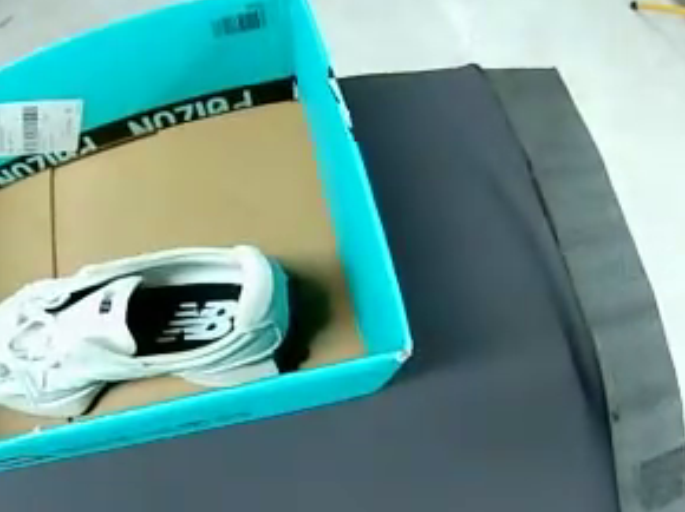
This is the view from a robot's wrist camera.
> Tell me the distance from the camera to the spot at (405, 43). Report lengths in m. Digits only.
1.554
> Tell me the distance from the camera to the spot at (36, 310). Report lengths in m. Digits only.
0.300
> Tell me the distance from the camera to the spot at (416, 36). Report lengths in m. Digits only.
1.570
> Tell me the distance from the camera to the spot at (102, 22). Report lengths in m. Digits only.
1.632
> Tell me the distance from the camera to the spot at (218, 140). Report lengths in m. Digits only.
0.444
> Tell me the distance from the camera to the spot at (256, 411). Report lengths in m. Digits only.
0.301
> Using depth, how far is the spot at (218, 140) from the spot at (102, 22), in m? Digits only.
1.663
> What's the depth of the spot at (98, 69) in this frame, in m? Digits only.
0.345
